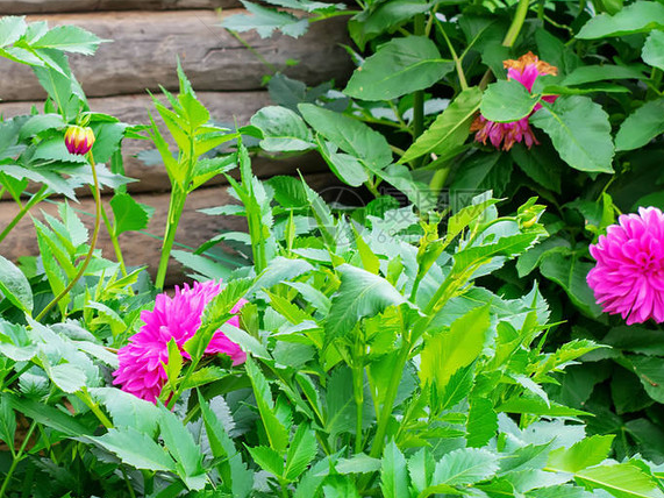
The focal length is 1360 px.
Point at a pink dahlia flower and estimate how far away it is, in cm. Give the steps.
Position in the image: (166, 329)
Endpoints: (114, 384), (220, 291)
Size in pixels = √((220 - 114)² + (384 - 291)²) = 141 px
Physical size ≈ 11.6 cm
Distance from the camera = focal length × physical size / size in pixels = 1360 × 11.6 / 141 = 111.9 cm
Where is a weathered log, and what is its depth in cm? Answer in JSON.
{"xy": [162, 49], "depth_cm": 189.1}
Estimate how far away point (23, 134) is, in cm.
132.3
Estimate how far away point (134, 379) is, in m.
1.117
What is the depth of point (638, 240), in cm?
158.3
